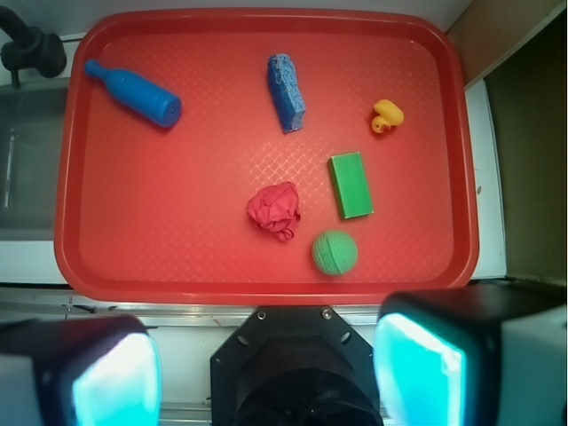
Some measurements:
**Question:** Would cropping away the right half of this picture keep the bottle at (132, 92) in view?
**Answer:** Yes

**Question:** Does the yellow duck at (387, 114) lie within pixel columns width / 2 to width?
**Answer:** Yes

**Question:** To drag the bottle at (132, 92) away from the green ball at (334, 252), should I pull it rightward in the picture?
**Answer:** No

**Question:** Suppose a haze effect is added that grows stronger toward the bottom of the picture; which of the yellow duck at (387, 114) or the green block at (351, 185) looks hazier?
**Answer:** The green block

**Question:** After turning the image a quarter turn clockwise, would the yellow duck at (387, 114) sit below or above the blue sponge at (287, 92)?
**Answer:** Below

